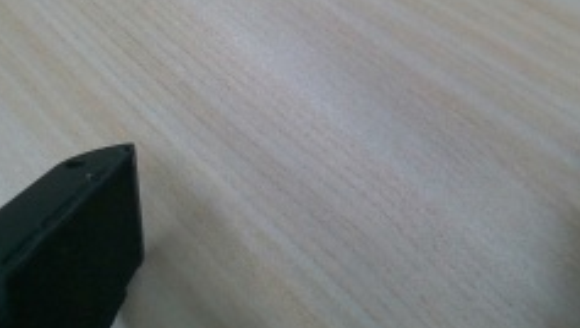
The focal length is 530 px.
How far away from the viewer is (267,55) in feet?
0.400

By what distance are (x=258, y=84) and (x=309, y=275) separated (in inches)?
1.72

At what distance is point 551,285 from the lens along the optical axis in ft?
0.323

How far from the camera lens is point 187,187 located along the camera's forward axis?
0.361ft

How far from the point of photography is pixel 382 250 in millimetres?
103

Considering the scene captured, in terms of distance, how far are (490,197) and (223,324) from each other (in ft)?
0.188

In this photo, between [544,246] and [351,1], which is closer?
[544,246]

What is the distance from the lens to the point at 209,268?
0.340 ft

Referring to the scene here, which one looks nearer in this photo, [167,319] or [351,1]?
[167,319]

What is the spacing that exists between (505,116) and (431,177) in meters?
0.022

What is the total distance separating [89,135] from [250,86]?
3.6cm

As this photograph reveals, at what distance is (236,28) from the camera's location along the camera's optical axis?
125 millimetres

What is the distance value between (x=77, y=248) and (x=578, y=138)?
99 mm

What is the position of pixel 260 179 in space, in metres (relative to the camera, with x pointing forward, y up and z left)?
(0.110, -0.003, 0.006)

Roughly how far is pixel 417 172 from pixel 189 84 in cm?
5.4

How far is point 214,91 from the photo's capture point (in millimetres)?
119

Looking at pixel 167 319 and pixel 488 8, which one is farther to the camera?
pixel 488 8

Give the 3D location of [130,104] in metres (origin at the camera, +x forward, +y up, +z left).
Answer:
(0.118, 0.013, 0.035)

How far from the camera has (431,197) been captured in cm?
10.6

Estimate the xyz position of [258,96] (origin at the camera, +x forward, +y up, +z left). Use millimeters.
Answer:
(118, 15, 7)

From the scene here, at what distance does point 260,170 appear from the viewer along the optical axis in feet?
0.364
